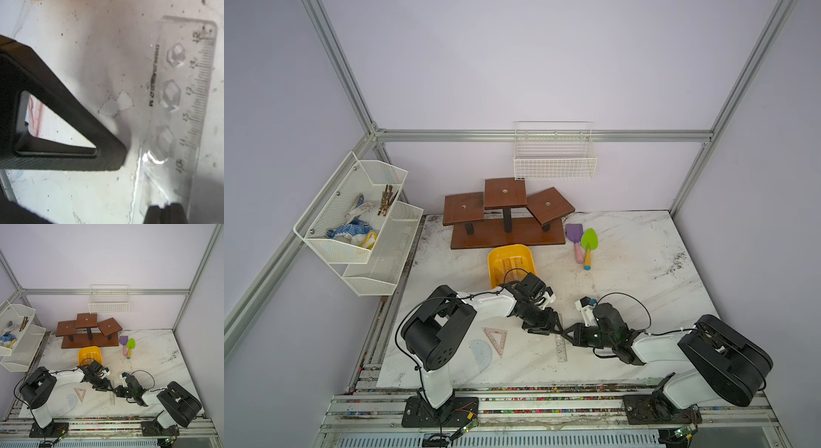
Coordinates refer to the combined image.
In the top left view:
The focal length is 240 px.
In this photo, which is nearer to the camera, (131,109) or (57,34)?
(131,109)

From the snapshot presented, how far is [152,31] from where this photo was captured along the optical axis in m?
0.111

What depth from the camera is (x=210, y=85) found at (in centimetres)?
8.5

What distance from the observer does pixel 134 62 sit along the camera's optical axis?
125mm

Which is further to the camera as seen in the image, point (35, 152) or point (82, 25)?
point (82, 25)

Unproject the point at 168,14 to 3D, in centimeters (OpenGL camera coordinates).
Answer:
(2.5, 4.1, -10.1)

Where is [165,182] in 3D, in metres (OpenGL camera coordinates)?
(0.025, -0.030, -0.109)

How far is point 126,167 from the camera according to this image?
13.6cm

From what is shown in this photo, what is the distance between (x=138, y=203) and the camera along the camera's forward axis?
0.421 ft

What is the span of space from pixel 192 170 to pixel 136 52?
63 millimetres

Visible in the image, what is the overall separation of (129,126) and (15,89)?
0.061 metres

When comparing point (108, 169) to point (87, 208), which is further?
point (87, 208)

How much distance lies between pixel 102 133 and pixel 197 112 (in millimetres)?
57

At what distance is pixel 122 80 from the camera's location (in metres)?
0.135

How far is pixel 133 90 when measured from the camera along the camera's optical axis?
12.7 centimetres

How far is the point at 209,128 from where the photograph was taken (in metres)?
0.087

